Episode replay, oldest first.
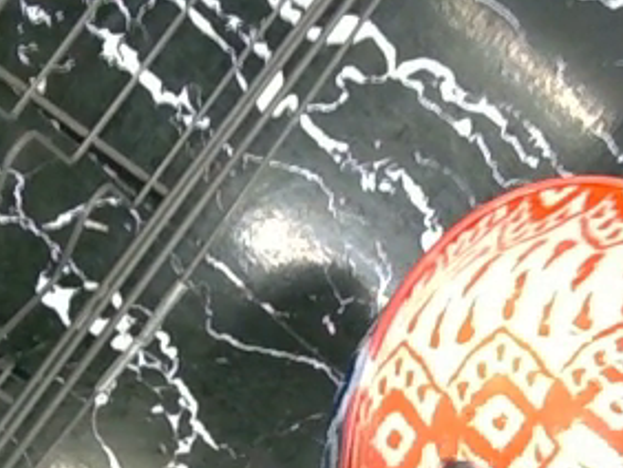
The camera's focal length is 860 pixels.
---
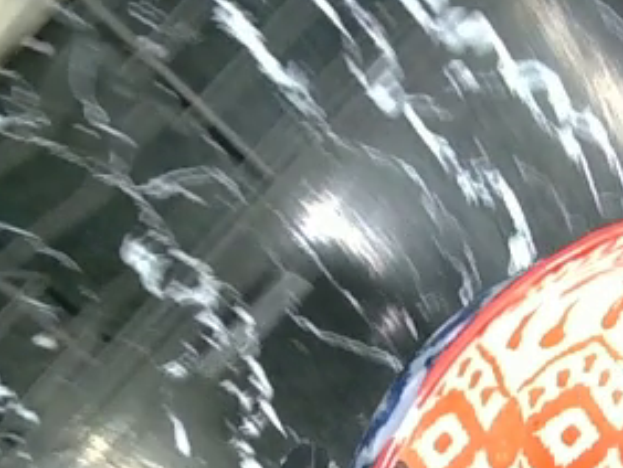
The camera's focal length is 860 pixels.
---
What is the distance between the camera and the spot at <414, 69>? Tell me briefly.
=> About 15.8 inches.
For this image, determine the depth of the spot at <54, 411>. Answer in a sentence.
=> I'd say 15.1 inches.
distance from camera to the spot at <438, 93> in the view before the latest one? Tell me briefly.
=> Around 16.4 inches.
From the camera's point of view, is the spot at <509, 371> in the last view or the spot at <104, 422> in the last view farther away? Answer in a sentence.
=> The spot at <104, 422> in the last view sits farther back.
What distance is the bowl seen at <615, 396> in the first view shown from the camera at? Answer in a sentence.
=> I'd estimate 7.4 inches.
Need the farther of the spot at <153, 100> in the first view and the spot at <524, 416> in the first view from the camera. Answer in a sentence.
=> That's the spot at <153, 100> in the first view.
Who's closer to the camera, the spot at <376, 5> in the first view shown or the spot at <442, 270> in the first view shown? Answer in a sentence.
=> That's the spot at <442, 270> in the first view shown.
